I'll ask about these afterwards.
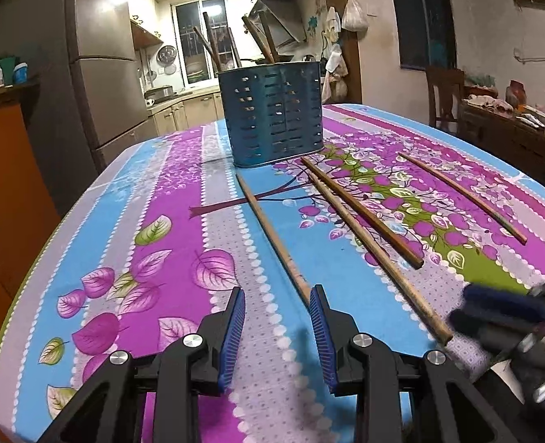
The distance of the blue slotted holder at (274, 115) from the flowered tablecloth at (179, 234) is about 202 millimetres.
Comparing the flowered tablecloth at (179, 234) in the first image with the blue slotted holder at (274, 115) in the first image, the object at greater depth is the blue slotted holder.
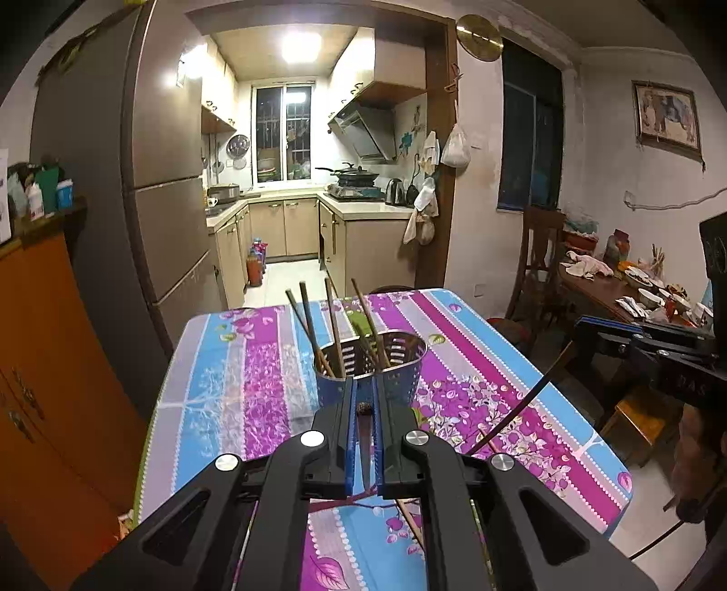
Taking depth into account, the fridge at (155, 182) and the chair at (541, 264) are 2330 millimetres apart.
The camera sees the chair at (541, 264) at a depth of 1803 millimetres.
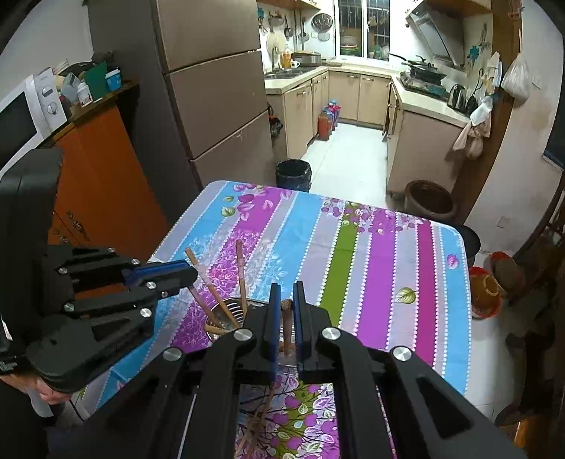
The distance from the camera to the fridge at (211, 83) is 708 millimetres.
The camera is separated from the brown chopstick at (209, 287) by 263 millimetres.
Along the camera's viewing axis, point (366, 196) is 1734 millimetres out.
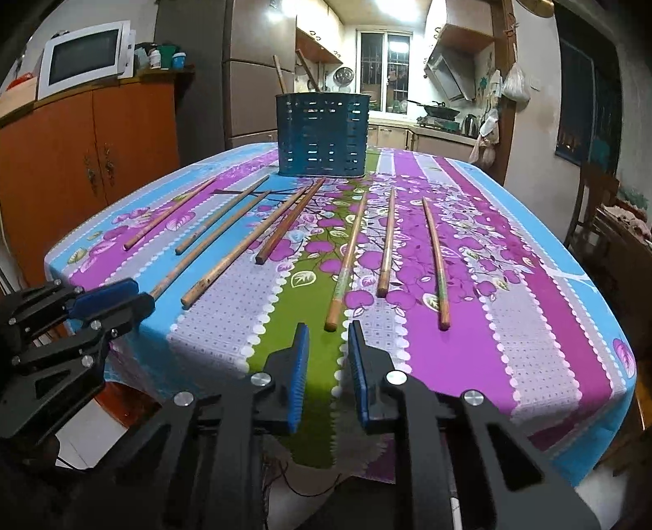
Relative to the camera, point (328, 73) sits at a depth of 2854 millimetres.
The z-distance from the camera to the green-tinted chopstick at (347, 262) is 188 millimetres.
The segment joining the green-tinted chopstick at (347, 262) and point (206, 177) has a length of 395 millimetres.
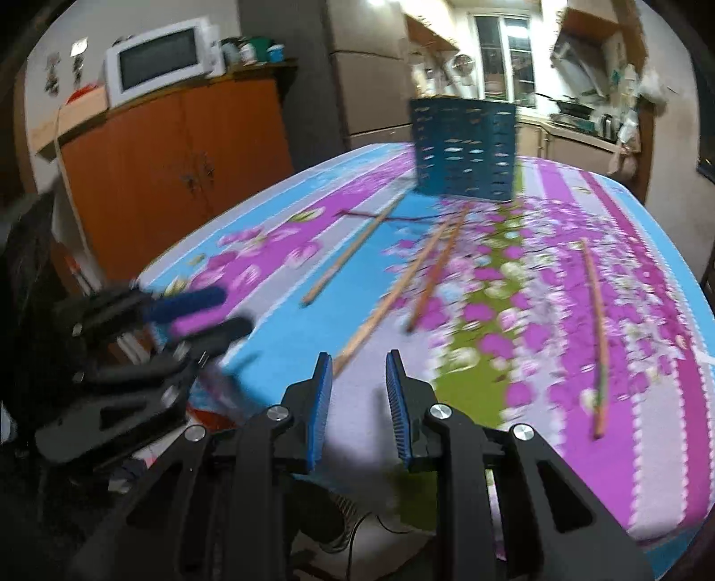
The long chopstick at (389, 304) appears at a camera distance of 198 millimetres.
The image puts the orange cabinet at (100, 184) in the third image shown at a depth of 645 millimetres.
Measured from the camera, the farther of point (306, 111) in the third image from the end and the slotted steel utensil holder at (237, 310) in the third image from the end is point (306, 111) in the third image from the end.
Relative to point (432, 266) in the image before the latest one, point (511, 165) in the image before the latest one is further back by 957 millimetres.
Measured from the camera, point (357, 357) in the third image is 68 millimetres away.
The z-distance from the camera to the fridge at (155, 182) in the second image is 621 millimetres.
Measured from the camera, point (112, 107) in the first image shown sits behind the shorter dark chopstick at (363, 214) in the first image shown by 566 millimetres.
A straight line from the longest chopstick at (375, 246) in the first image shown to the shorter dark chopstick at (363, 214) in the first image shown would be 49 millimetres long.
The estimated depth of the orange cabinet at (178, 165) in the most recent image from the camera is 650 millimetres.
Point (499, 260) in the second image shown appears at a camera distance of 1793 millimetres.
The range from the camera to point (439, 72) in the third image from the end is 1218 millimetres.
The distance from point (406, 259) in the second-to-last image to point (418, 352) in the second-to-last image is 94 millimetres.
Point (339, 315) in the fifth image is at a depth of 199 millimetres.
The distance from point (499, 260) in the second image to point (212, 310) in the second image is 1816 millimetres.
